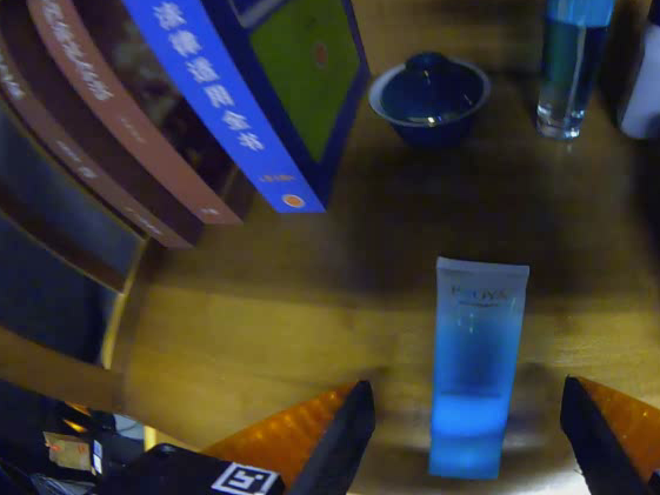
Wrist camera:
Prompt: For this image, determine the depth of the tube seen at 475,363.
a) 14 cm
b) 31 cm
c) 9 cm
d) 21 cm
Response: a) 14 cm

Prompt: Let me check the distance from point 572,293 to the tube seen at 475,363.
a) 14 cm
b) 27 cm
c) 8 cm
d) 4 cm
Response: c) 8 cm

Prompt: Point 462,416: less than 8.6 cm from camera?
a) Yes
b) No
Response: b) No

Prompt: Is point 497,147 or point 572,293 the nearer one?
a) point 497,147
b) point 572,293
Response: b) point 572,293

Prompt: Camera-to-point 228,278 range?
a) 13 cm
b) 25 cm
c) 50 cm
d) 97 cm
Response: b) 25 cm

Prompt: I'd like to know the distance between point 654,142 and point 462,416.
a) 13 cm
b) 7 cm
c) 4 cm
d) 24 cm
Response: d) 24 cm

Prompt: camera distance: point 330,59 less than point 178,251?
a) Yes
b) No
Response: a) Yes

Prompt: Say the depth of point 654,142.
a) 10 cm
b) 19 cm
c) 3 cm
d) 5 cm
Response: b) 19 cm

